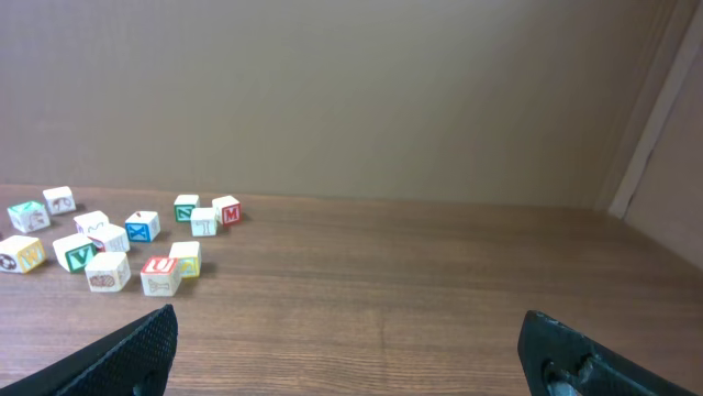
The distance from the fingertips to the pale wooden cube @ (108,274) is 37.5cm.
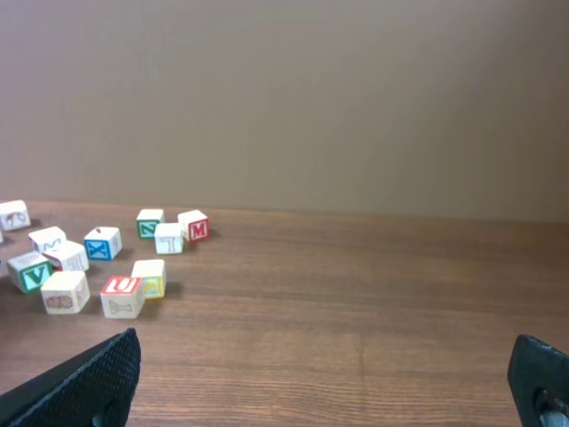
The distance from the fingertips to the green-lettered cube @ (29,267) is 43.1cm.
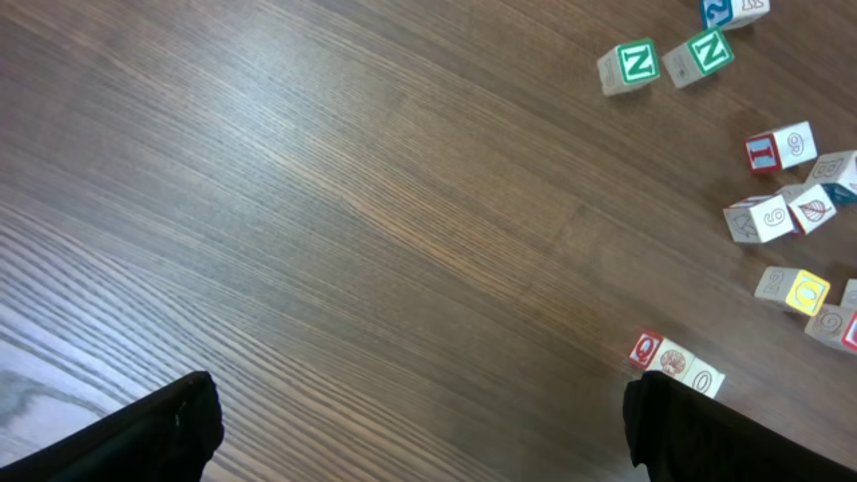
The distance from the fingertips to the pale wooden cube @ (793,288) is 37.6cm.
